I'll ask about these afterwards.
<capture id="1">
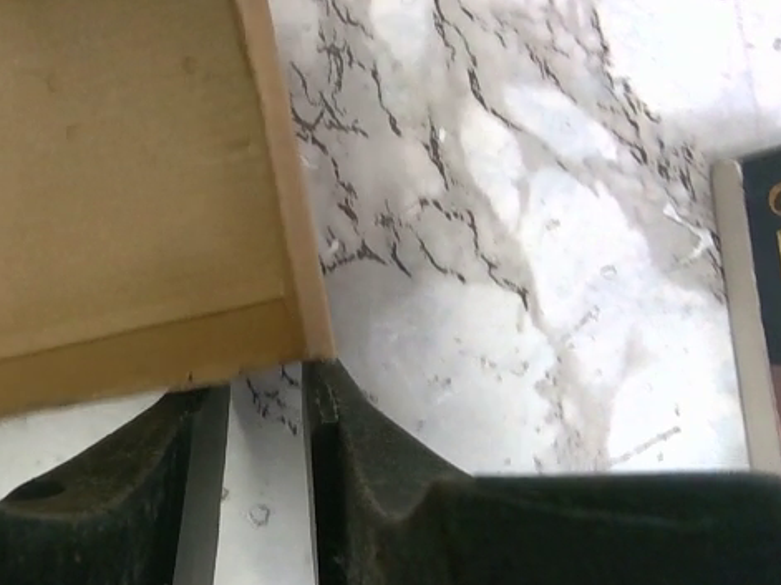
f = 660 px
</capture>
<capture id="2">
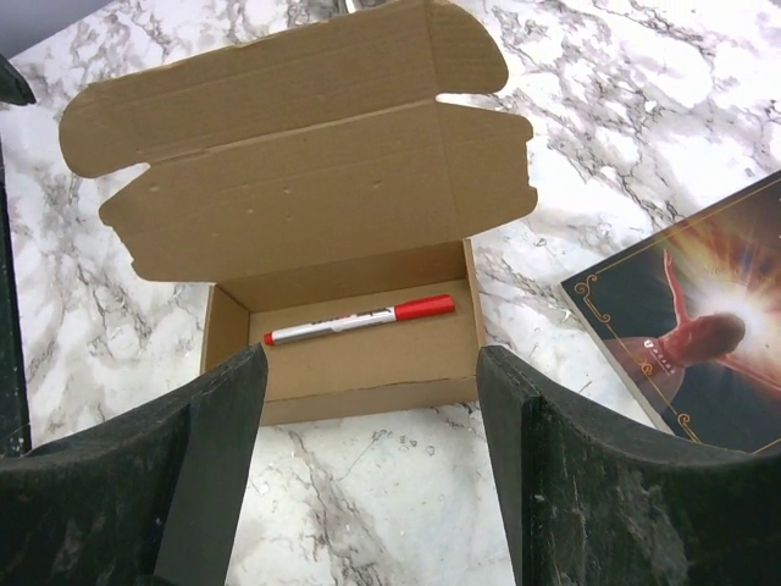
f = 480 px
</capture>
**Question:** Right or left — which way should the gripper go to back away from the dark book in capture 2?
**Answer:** Left.

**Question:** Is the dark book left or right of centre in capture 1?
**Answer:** Right.

